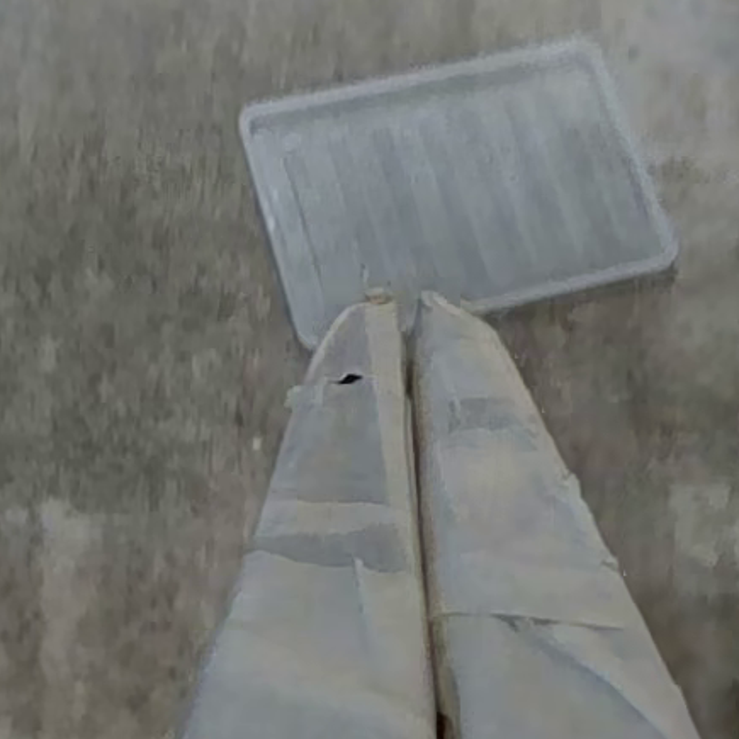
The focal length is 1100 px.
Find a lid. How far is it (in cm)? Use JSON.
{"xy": [457, 177], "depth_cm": 77.1}
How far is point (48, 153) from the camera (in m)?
0.760
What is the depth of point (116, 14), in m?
0.794
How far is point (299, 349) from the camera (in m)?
0.717
